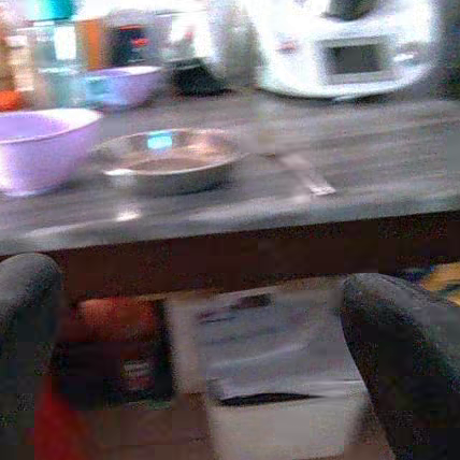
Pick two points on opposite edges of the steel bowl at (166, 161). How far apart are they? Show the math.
Actual size ≈ 13.8 cm
Edge pixels: (96, 161), (236, 161)
Size in pixels = 236 − 96 = 140 px
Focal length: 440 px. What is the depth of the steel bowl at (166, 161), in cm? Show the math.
Distance from the camera = focal length × actual size / size in pixels = 440 × 13.8 / 140 = 43.4 cm
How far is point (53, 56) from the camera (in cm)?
64.1
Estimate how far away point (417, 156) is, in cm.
46.5
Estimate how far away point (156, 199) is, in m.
0.400
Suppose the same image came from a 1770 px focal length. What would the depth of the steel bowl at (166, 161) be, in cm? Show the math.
Distance from the camera = focal length × actual size / size in pixels = 1770 × 13.8 / 140 = 174.5 cm
